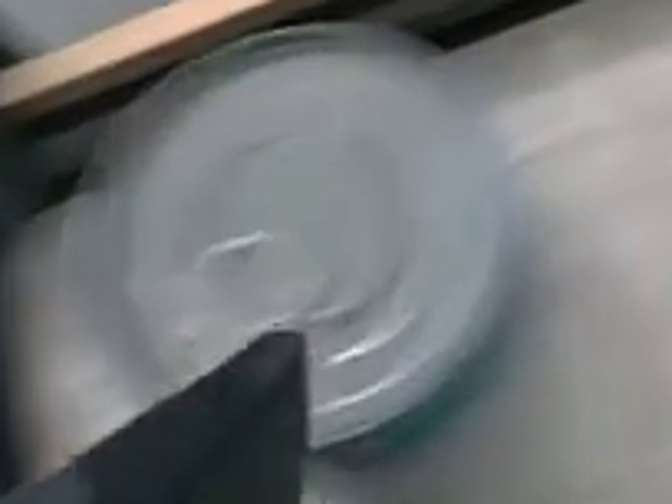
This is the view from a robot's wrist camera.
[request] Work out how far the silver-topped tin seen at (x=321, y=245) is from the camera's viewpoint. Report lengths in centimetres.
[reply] 20.3 cm
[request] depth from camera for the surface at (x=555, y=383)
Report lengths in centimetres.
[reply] 21.7 cm
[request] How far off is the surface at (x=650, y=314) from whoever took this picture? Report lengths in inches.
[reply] 8.5 in
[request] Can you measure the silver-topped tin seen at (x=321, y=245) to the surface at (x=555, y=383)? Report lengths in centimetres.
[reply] 5.7 cm
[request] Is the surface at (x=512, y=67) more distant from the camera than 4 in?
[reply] yes
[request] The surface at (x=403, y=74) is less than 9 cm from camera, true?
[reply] no
